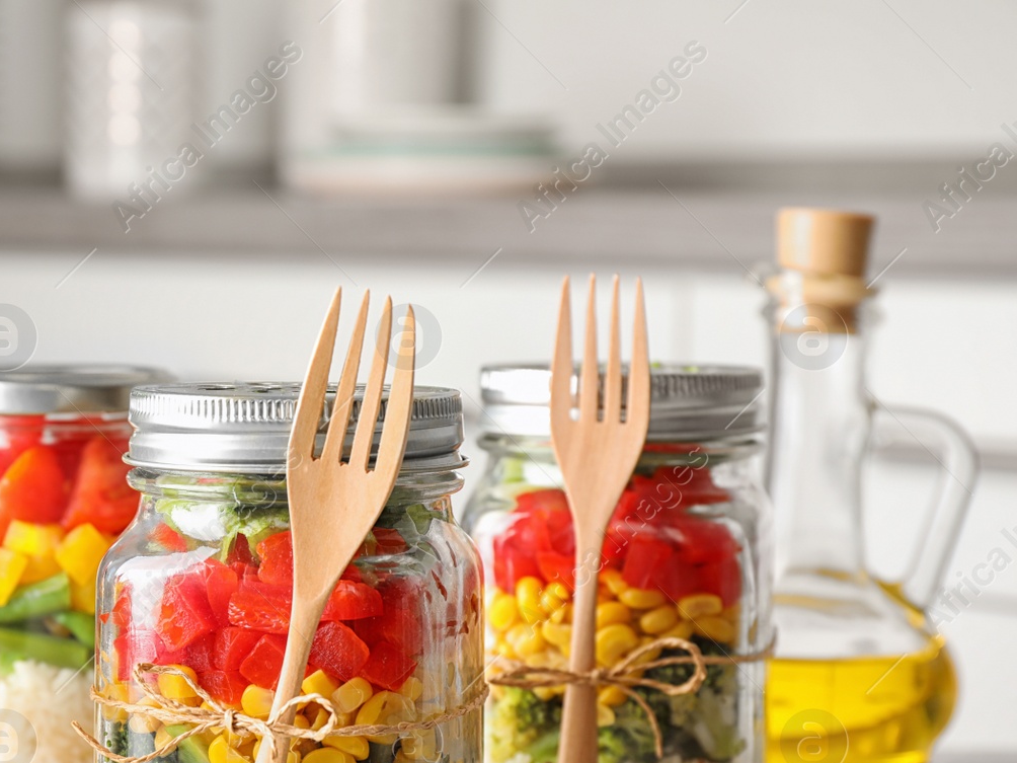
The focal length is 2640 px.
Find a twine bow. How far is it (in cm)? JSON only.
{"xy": [251, 725], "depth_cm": 56.2}
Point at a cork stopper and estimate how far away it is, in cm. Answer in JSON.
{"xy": [822, 268], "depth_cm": 71.7}
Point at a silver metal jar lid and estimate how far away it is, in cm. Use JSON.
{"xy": [267, 429], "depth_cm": 56.5}
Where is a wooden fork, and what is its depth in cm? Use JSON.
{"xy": [316, 567], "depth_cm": 55.9}
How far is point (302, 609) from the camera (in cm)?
55.8
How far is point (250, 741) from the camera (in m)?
0.57
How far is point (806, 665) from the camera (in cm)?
75.7
